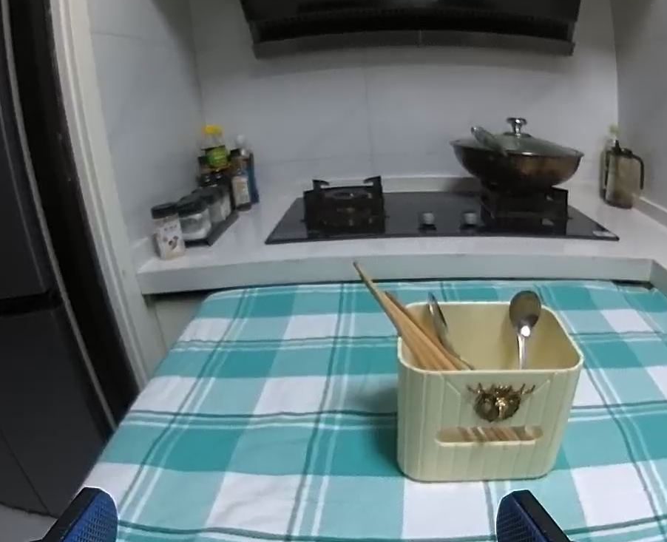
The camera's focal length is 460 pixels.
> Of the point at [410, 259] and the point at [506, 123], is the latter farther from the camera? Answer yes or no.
Yes
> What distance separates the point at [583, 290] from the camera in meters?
~0.739 m
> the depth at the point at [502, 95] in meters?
~1.213 m
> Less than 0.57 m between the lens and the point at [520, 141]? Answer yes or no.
No
